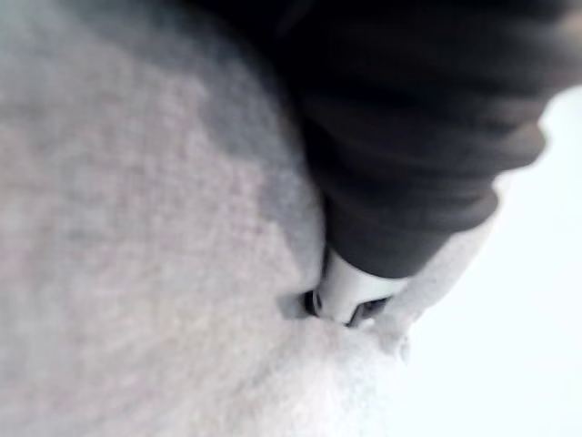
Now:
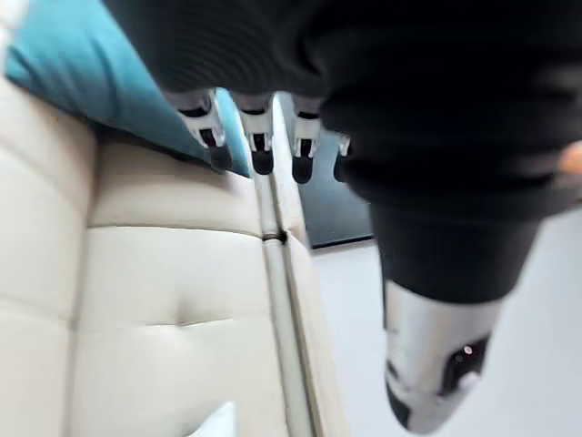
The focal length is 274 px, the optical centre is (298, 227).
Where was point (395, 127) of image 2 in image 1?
on the gripper
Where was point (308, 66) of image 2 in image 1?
on the gripper
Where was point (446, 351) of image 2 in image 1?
on the gripper
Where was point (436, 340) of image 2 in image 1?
on the gripper
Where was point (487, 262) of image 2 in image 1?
on the gripper
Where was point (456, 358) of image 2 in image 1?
on the gripper
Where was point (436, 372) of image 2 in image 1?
on the gripper
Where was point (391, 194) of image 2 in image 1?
on the gripper
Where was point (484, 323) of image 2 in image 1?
on the gripper
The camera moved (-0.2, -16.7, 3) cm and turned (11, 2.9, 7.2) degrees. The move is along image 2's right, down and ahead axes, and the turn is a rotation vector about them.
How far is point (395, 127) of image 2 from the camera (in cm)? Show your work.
Match in image 1: it moves with the camera, so can't triangulate
Depth by eye ~ 5.3 cm
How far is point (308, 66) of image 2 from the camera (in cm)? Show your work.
Match in image 1: it moves with the camera, so can't triangulate
Depth by eye ~ 6.4 cm
